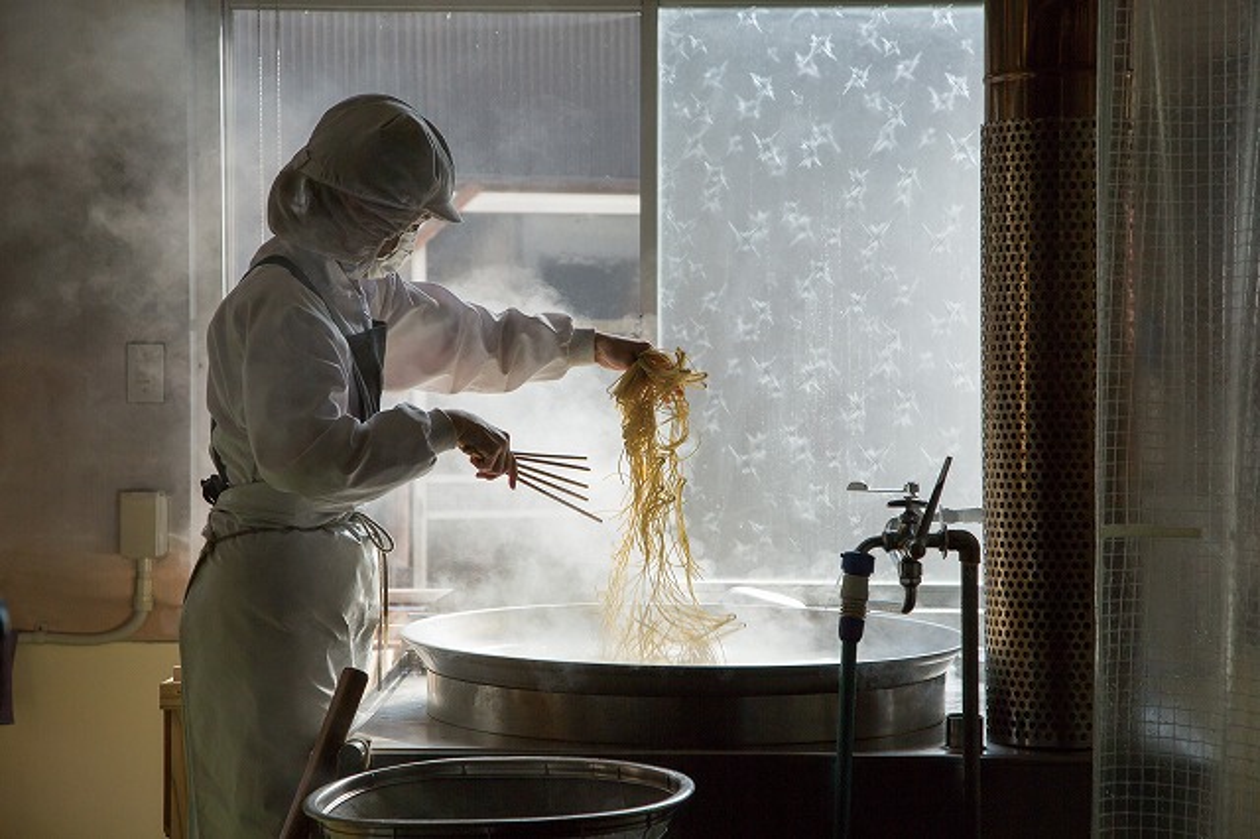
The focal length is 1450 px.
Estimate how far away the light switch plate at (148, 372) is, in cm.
402.7
